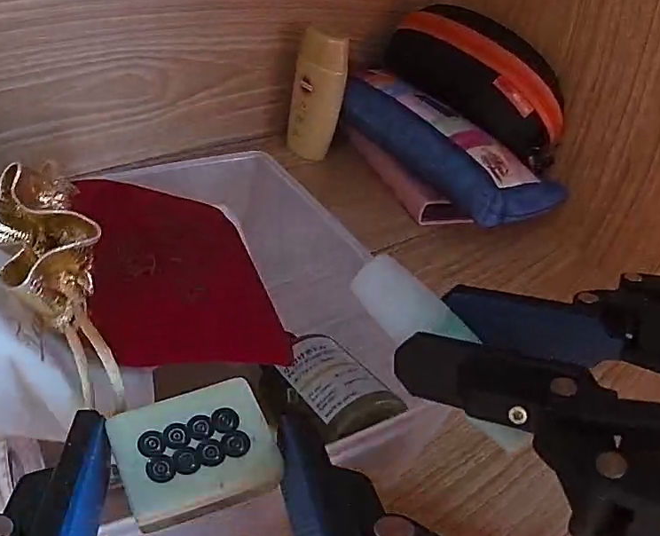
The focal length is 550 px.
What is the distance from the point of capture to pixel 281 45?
1.310 feet

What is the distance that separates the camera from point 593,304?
0.499 feet

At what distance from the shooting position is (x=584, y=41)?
0.361m

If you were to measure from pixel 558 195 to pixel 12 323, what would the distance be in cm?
38.7

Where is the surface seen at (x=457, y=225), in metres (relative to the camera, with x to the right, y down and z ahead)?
(0.096, -0.031, 0.401)

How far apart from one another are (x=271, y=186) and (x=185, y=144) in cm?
16.5

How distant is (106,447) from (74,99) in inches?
11.18

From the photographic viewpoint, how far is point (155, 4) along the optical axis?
31.4cm

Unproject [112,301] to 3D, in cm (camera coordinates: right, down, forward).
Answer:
(-5.8, 0.9, 13.8)

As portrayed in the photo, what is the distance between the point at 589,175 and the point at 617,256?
0.066 metres

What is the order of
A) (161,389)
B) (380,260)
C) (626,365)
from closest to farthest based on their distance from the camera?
(161,389) → (380,260) → (626,365)

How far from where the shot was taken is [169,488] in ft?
0.324

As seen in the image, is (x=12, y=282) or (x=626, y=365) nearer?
(x=12, y=282)

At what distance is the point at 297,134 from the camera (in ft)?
1.372

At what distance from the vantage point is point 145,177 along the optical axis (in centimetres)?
23.2

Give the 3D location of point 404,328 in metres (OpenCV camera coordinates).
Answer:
(0.022, 0.017, 0.154)

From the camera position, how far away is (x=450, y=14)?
1.289ft

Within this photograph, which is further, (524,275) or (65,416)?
(524,275)

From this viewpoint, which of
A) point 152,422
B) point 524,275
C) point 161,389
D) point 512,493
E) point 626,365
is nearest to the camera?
point 152,422

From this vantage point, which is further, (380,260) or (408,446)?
(408,446)

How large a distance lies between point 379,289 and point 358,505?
0.257 feet

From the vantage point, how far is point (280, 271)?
27.1 cm

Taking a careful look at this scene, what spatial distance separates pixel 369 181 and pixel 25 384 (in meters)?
0.338
